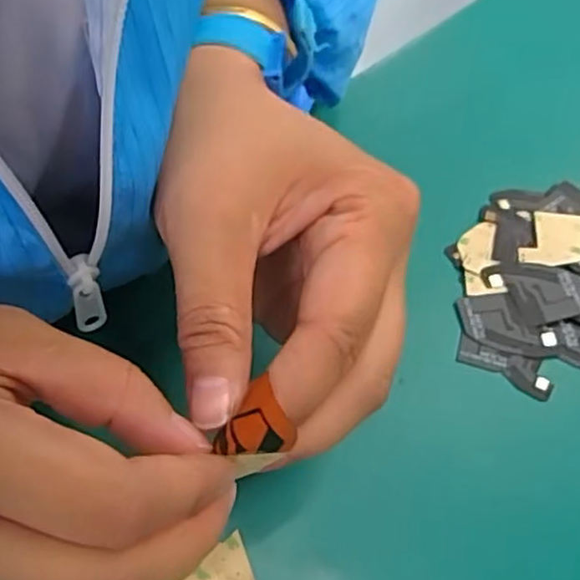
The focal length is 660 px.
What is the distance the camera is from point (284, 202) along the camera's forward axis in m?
0.20

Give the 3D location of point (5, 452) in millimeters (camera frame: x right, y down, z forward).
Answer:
(-58, 33, 123)

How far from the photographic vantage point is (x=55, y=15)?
18.4 centimetres

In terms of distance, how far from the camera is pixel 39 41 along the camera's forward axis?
0.604ft

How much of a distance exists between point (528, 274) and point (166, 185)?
0.608 feet

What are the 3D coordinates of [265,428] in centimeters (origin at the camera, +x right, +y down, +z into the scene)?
(-0.7, 3.5, 16.2)

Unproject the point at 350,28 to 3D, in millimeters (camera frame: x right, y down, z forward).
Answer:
(18, -95, 284)

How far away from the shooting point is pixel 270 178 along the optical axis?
19.7 cm

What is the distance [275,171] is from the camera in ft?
0.65

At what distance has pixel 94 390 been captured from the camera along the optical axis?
0.16m

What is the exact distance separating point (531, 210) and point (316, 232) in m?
0.18

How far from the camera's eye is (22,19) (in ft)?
0.60

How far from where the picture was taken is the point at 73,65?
187mm

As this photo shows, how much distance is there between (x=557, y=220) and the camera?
336 millimetres
